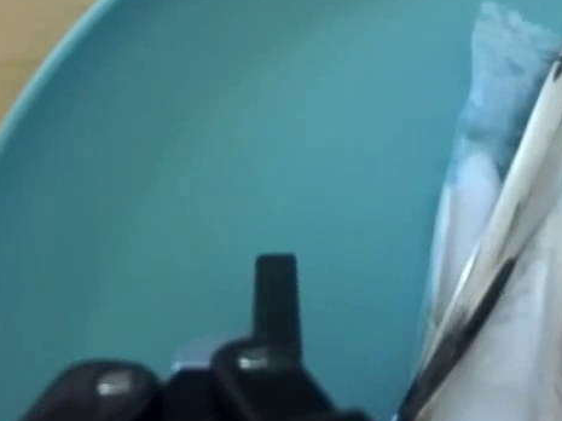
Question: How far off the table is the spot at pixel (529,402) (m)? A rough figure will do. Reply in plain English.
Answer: Its height is 0.02 m.

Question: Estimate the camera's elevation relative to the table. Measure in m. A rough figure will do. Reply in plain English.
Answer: The camera is at 0.19 m.

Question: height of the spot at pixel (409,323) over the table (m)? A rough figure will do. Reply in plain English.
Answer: Its height is 0.00 m.

